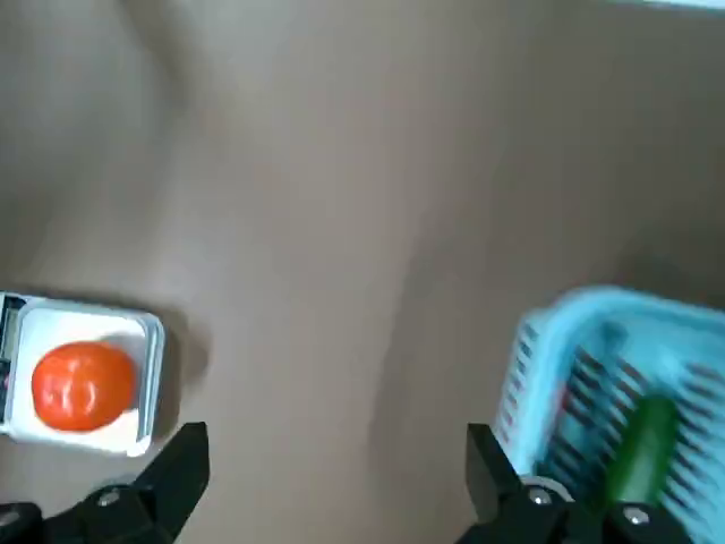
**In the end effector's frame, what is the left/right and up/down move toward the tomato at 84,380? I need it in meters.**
0.238 m to the left, then 0.065 m down

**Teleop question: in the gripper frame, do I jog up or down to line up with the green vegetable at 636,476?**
down

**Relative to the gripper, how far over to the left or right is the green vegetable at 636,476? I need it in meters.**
0.257 m to the right

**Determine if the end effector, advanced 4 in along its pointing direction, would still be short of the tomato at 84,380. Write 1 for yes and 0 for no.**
1

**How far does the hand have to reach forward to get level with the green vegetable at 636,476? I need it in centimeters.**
approx. 22.7 cm

